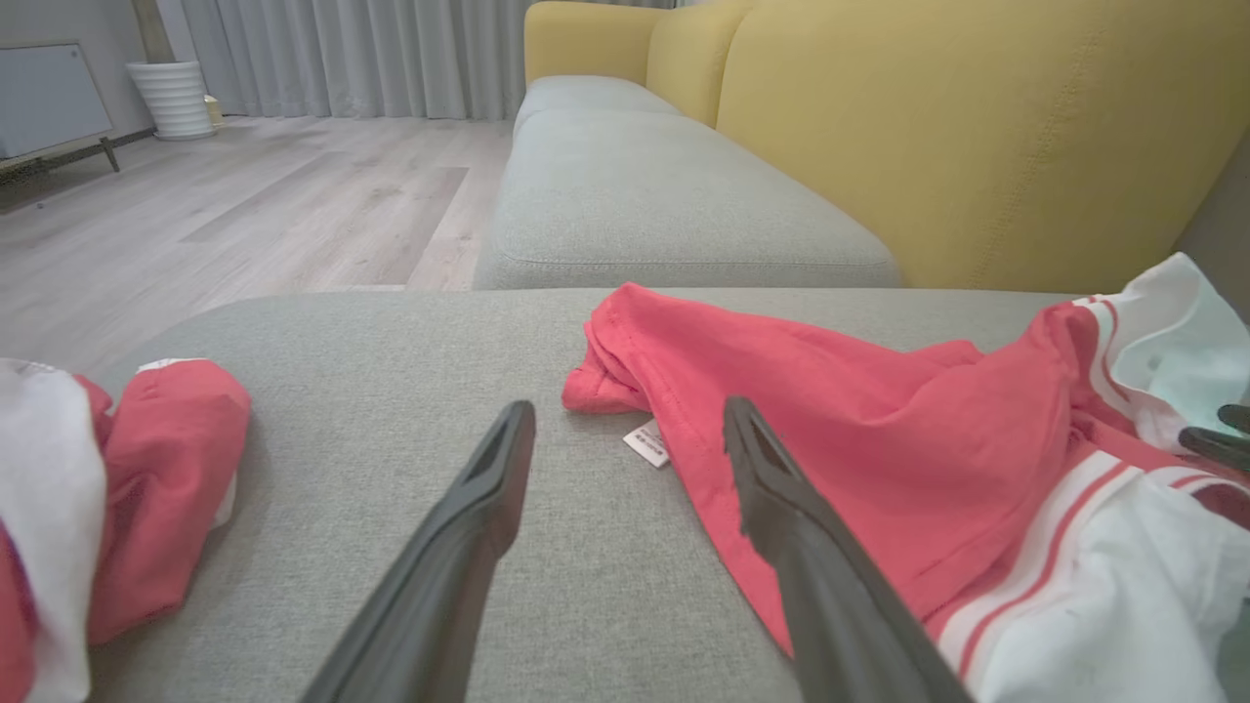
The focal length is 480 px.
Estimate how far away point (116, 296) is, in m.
1.088
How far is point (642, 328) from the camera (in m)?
0.267
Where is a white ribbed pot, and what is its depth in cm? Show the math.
Position in the image: (177, 97)
Edge pixels: (145, 105), (204, 92)
Span in pixels = √((204 - 145)² + (105 - 92)²) = 60 px
Actual span ≈ 29.7 cm
Distance from the camera = focal length · actual span / span in pixels = 480 · 29.7 / 60 = 237.6 cm
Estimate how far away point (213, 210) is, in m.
1.578
